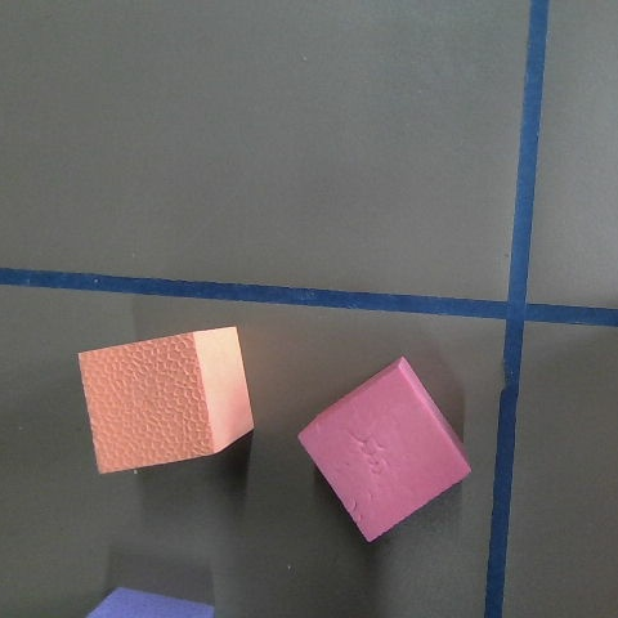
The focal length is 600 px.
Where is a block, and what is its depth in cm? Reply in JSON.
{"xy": [383, 444], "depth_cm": 28.5}
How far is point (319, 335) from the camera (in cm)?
34.4
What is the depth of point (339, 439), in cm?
28.6
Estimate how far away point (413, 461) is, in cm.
28.5
